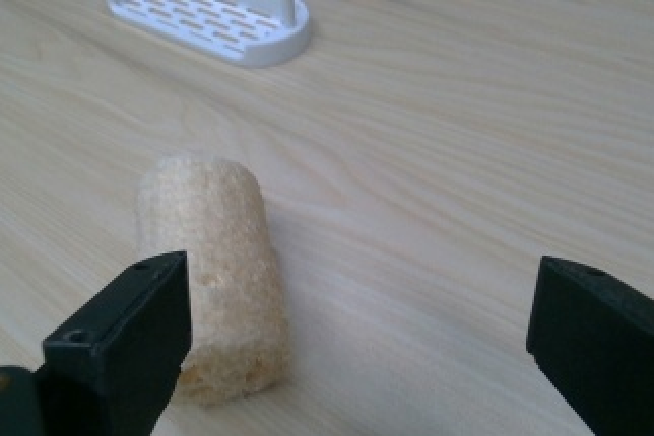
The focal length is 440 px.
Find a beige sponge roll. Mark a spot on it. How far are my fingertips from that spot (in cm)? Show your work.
Where the fingertips would meet: at (351, 268), depth ≈ 11.2 cm
Beige sponge roll: at (202, 211), depth ≈ 15.3 cm
Forward = object depth − fingertip depth = 15.3 − 11.2 = 4.1 cm
Right of the fingertips ≈ -4.8 cm
Down from the fingertips ≈ -1.7 cm
Distance = √(forward² + right² + down²) = √(4.1² + (-4.8)² + (-1.7)²) = 6.5 cm
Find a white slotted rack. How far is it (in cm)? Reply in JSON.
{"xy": [252, 33], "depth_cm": 29.9}
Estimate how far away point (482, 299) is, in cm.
18.1
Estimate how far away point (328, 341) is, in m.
0.173
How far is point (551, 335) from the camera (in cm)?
8.8
